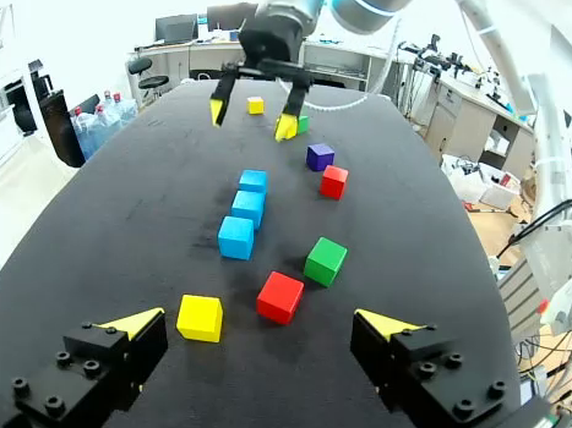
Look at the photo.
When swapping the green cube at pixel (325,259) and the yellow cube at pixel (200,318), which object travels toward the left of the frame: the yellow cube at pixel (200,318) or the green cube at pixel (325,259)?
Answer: The green cube.
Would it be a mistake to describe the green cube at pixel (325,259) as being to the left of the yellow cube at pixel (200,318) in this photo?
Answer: Yes.
